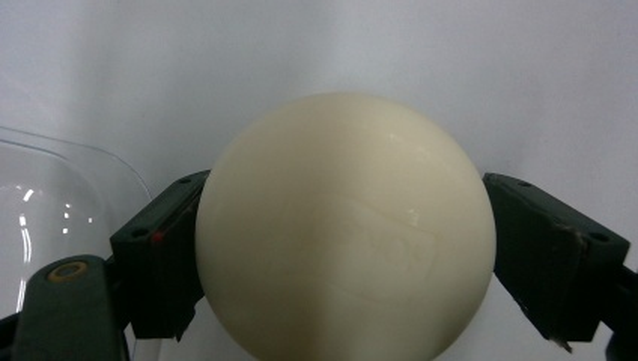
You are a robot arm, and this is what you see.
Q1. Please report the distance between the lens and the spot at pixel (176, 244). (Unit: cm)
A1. 6.8 centimeters

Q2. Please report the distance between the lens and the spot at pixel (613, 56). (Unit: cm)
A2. 9.8 centimeters

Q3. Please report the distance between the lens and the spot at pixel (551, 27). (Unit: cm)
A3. 9.7 centimeters

